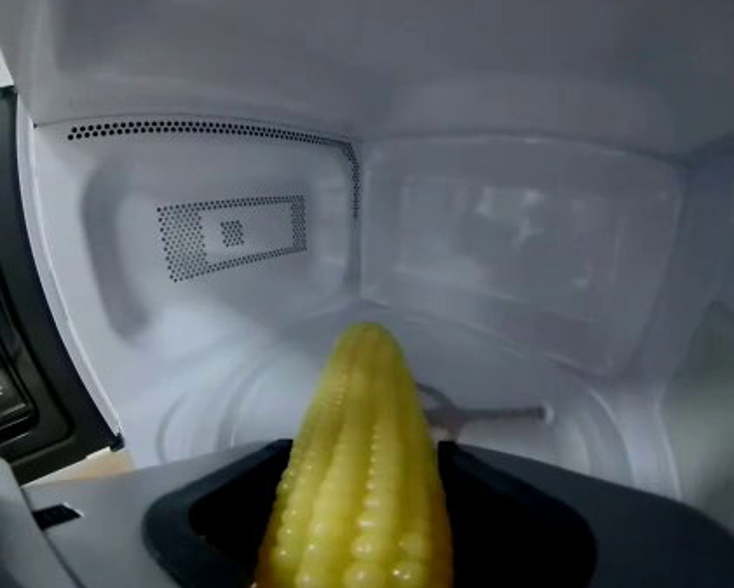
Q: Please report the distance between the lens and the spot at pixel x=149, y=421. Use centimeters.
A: 12.7 centimeters or so.
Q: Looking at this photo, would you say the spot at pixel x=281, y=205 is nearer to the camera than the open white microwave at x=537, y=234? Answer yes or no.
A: no
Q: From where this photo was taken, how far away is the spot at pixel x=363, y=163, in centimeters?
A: 26.1 centimeters, roughly.
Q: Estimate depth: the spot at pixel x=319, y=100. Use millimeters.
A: 168 millimeters, roughly.
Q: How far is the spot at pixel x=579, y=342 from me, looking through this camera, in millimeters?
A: Roughly 176 millimeters.
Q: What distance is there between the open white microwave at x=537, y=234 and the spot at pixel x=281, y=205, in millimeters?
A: About 213 millimeters.
